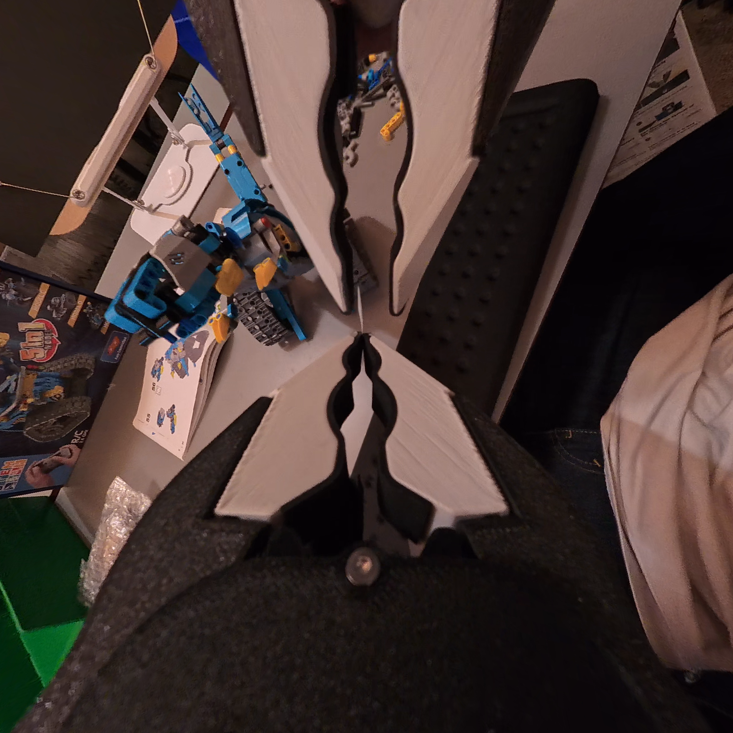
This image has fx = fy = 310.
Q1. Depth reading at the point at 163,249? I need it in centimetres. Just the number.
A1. 16.5

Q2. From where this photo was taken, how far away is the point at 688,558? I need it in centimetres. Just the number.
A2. 22.3

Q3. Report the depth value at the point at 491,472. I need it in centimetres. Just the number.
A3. 7.2

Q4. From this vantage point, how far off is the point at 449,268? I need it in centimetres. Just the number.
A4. 29.7

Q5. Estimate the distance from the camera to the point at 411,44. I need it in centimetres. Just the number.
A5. 8.0

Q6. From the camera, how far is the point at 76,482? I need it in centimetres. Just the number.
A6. 51.2

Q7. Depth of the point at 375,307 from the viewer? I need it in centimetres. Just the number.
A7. 34.7

